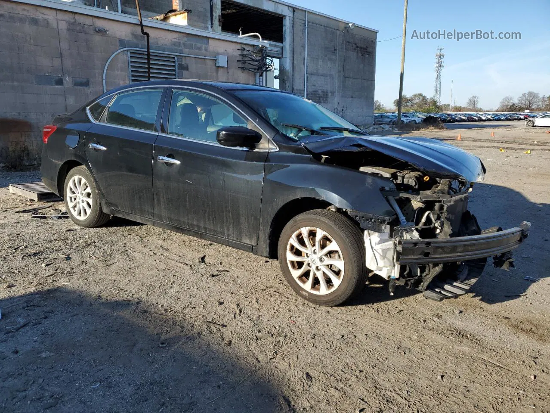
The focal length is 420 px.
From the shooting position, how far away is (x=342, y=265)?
3217 mm

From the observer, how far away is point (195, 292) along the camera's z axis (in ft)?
11.8

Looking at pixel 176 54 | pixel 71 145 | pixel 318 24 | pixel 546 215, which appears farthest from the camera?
pixel 318 24

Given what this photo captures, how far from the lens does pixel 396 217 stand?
3.08m

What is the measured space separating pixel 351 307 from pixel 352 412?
1253mm

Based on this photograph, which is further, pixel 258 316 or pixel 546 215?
pixel 546 215

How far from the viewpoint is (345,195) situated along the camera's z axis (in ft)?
10.4

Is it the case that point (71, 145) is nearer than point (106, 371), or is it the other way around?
point (106, 371)

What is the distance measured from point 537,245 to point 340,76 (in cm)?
2511

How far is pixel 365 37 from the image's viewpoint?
100.0 ft

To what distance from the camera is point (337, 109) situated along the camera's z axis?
28.6 metres

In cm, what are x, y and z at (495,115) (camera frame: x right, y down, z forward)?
(3520, -1446, 6701)

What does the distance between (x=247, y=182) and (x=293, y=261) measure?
790mm

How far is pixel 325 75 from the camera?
88.8ft

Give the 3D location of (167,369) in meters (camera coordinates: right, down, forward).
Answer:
(-0.65, 0.98, 2.53)

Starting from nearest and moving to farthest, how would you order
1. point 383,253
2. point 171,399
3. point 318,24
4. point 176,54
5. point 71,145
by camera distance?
1. point 171,399
2. point 383,253
3. point 71,145
4. point 176,54
5. point 318,24

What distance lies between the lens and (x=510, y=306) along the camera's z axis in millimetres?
3500

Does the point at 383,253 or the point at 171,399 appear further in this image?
the point at 383,253

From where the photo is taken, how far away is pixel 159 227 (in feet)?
14.8

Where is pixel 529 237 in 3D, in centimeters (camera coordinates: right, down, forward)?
(318, 39, 525)

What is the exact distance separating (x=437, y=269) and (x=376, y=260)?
0.45 metres

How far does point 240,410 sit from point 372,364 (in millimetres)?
914

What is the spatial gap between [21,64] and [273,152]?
9506mm
